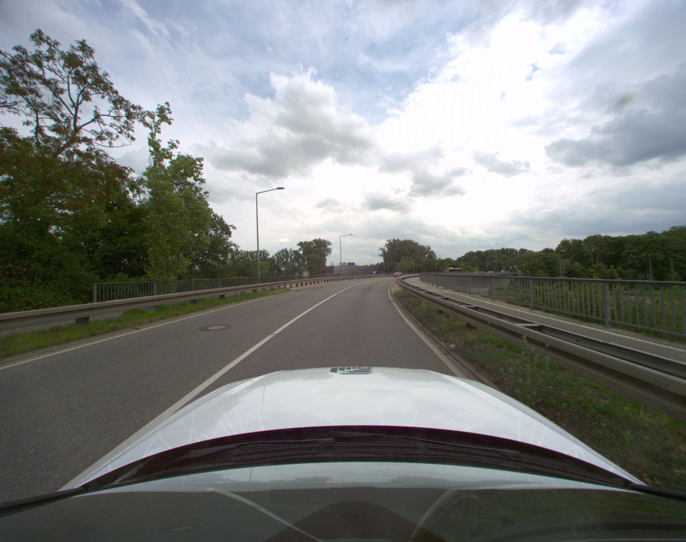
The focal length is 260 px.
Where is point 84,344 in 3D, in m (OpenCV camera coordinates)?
(-5.62, 1.58, 5.48)

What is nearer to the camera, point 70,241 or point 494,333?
point 494,333

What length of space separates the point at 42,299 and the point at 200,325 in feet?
19.9

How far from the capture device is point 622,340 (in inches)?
181

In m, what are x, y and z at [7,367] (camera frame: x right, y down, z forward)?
(-5.59, 1.59, 4.21)

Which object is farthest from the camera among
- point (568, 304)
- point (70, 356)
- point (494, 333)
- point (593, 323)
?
point (568, 304)

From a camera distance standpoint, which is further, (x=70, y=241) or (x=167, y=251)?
(x=167, y=251)

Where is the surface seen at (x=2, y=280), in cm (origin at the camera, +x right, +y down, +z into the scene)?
(-1068, 34, 794)

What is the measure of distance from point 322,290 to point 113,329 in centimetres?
1396

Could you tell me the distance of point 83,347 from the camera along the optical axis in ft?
17.6

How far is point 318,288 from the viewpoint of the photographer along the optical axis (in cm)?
2254

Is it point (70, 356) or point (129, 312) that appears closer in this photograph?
point (70, 356)

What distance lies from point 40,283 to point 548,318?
622 inches

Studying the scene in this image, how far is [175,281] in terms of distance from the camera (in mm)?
13042

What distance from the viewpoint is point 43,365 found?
4403mm

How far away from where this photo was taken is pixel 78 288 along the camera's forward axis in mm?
9835

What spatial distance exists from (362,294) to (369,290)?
3.33 meters

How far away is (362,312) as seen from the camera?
9.57 meters

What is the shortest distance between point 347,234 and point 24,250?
43197 millimetres

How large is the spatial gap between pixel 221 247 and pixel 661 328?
2431cm

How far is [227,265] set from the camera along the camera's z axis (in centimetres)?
2494

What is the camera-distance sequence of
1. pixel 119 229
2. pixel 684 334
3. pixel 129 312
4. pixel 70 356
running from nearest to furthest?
pixel 684 334 → pixel 70 356 → pixel 129 312 → pixel 119 229

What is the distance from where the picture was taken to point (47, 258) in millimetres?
8745
